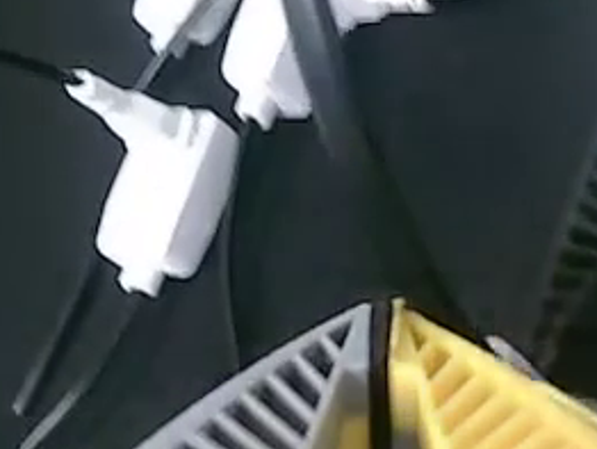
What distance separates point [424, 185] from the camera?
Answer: Roughly 28.2 centimeters.
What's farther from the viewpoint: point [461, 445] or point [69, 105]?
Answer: Point [69, 105].
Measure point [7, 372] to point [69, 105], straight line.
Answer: Roughly 10.0 centimeters.
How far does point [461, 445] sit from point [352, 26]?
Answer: Roughly 24.2 centimeters.
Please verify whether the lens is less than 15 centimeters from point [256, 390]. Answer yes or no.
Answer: Yes.
